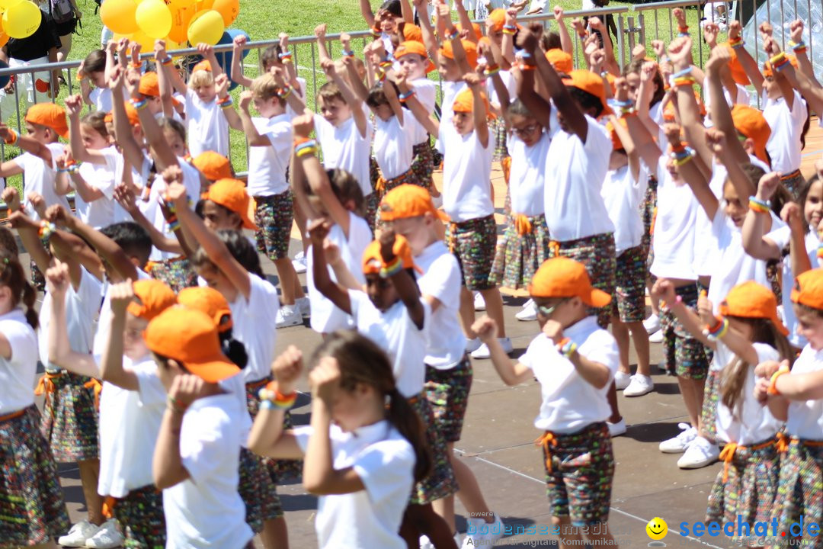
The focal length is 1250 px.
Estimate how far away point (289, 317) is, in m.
9.94
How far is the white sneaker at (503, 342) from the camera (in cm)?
878.9
